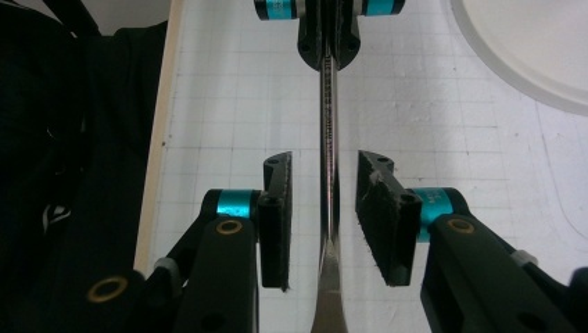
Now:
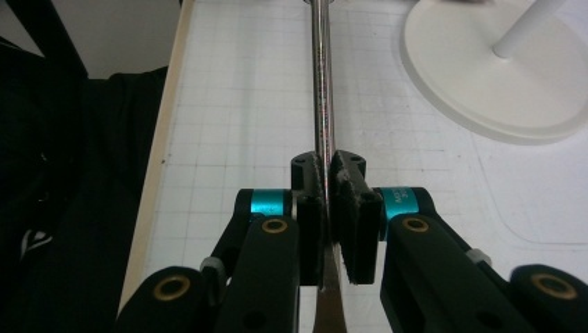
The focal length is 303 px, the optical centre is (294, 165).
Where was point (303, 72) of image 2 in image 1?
hidden
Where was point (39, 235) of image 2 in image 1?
[58, 209]
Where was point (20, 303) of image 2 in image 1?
[49, 274]
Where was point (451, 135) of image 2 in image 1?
[508, 106]
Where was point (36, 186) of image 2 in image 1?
[47, 162]
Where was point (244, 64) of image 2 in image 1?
[253, 19]
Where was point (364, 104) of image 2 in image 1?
[398, 68]
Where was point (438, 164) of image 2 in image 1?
[489, 144]
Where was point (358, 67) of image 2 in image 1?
[394, 17]
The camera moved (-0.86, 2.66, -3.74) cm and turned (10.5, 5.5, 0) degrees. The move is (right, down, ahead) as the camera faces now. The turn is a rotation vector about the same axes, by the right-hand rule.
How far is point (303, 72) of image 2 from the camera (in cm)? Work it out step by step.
In image 1: hidden, so can't triangulate
Depth ≈ 29.3 cm
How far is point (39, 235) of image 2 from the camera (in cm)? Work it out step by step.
In image 1: (58, 209)
Lens distortion: small
Without the rotation = (58, 209) rotated by (-10.5, -5.5, 0) degrees = (-6, 275)
Disparity in x = -6 - 39 = -45 px
Pixels from centre = -6 - 294 = -300 px
Depth = (focal length · move right - pixels from centre · move ahead) / disparity = (303 · (-0.86) - (-300) · (-3.74)) / (-45) = (-260.58 - 1122) / (-45) = -1382.58 / (-45) = 30.7 cm
